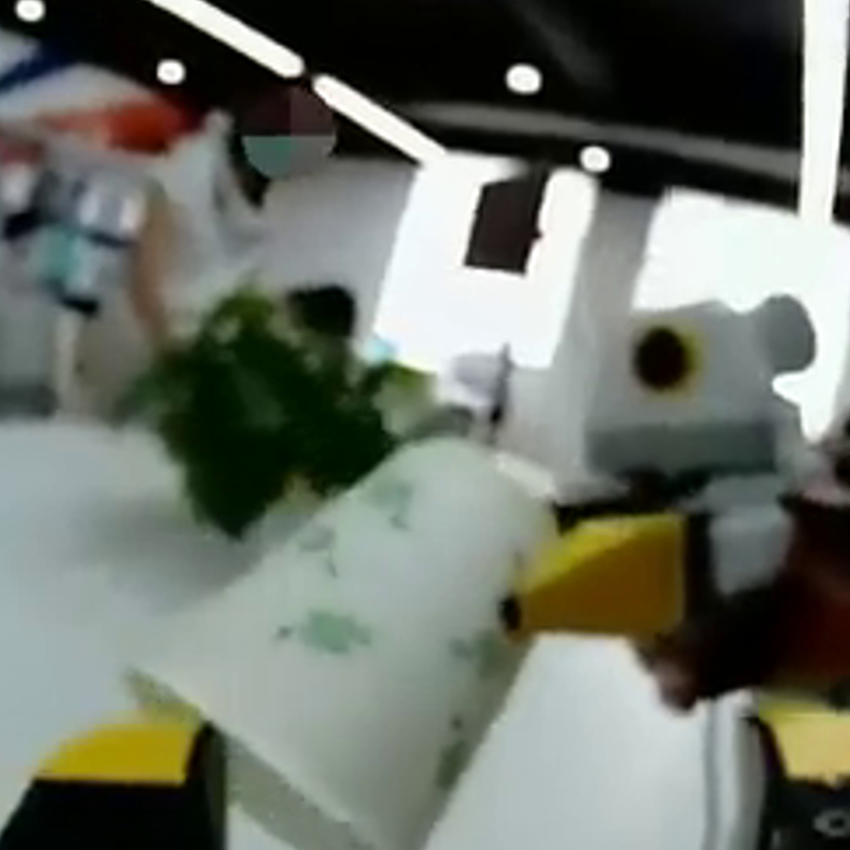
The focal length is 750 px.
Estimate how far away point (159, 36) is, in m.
4.847
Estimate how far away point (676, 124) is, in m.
4.612
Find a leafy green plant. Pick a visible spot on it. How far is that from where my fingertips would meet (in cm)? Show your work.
Where the fingertips would meet: at (450, 691), depth ≈ 12.4 cm
Leafy green plant: at (267, 407), depth ≈ 72.0 cm
Ahead = object depth - fingertip depth = 72.0 - 12.4 = 59.6 cm
Right of the fingertips ≈ -19.2 cm
Down from the fingertips ≈ -4.7 cm
Straight-line distance = √(ahead² + right² + down²) = √(59.6² + (-19.2)² + (-4.7)²) = 62.8 cm
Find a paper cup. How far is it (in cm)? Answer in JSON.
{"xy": [355, 669], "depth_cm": 11.9}
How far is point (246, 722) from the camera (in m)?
0.106
